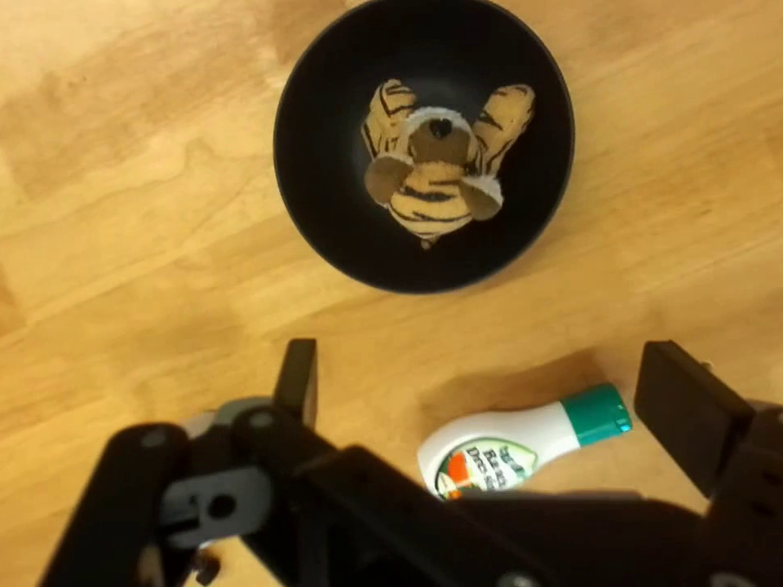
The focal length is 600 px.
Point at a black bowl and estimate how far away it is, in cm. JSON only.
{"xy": [453, 46], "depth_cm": 36.9}
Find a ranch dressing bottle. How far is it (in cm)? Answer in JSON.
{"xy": [486, 451], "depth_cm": 41.6}
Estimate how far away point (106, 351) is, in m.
0.469
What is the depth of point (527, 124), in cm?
37.1
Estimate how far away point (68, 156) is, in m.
0.432
